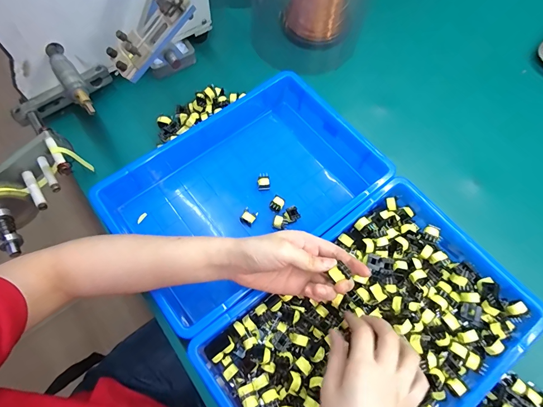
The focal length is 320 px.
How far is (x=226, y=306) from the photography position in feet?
1.26

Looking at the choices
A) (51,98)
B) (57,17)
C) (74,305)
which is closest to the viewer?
(57,17)

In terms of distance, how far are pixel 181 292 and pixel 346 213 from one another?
0.25 metres

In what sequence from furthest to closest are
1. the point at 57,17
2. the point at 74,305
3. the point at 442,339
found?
the point at 74,305, the point at 57,17, the point at 442,339

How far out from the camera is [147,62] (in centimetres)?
40.9

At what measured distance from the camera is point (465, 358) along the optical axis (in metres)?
0.38

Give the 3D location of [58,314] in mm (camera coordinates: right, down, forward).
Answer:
(-734, 383, 1072)

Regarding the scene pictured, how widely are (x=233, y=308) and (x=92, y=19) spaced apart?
466 mm

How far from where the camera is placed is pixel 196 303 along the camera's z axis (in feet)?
1.45

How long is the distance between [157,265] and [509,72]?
697 millimetres

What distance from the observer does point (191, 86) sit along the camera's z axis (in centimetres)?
61.7

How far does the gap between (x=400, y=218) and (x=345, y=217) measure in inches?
3.57

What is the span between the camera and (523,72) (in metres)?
0.62

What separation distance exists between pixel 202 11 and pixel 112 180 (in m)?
0.35

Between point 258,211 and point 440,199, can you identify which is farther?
point 440,199

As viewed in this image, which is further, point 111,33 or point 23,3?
point 111,33

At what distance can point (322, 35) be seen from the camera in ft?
2.08

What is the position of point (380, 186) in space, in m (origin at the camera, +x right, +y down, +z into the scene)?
(0.152, -0.024, 0.459)

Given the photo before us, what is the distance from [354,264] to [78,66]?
1.685 feet

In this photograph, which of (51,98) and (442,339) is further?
(51,98)

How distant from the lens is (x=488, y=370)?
1.218 ft

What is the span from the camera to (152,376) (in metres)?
0.51

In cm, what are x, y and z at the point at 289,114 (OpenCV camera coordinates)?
(2.9, -15.0, 54.4)
